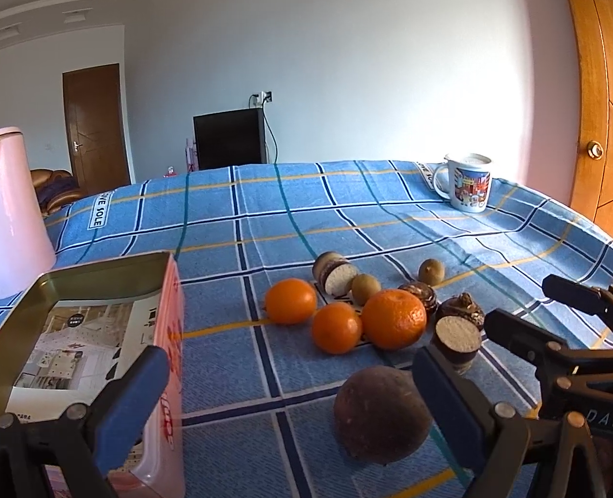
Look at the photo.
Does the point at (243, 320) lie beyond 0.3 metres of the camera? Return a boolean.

false

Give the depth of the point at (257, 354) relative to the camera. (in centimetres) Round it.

19 centimetres

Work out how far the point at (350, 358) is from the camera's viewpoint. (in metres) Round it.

0.19 metres

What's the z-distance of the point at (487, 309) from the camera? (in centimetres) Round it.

23 centimetres

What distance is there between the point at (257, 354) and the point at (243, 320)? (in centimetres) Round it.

4 centimetres

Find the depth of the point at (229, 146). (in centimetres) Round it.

181 centimetres

